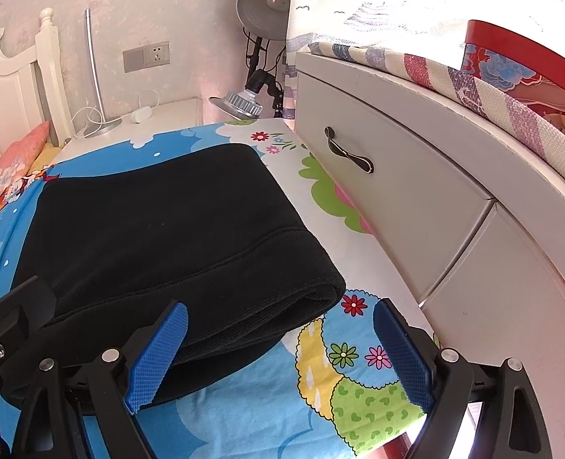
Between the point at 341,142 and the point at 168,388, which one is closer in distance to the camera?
the point at 168,388

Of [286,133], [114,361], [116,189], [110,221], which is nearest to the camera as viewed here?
[114,361]

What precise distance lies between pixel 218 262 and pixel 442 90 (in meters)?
0.268

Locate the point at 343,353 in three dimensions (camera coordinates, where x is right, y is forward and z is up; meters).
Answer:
(0.052, 0.195, -0.106)

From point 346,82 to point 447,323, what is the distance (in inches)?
11.86

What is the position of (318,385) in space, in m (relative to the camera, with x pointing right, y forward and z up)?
(0.029, 0.173, -0.123)

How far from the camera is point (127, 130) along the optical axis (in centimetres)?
62.3

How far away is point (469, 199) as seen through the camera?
0.516ft

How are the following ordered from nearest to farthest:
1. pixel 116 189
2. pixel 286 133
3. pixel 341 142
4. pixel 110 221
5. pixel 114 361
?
pixel 114 361 < pixel 110 221 < pixel 116 189 < pixel 341 142 < pixel 286 133

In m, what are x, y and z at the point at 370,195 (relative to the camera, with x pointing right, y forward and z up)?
(0.108, 0.298, 0.042)

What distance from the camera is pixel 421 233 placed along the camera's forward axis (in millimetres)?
221

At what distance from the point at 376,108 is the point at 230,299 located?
0.799 feet

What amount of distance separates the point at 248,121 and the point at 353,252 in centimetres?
40.6

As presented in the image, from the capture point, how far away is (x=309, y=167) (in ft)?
1.306

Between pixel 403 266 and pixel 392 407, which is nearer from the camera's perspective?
pixel 392 407

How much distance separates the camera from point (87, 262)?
16.7cm

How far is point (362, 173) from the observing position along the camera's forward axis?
305 millimetres

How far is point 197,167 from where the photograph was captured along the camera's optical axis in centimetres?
25.1

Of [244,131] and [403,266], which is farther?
[244,131]

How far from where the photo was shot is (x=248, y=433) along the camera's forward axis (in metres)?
0.142

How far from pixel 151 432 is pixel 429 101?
1.142 feet

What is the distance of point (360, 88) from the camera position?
257 millimetres

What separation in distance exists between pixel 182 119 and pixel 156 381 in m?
0.743
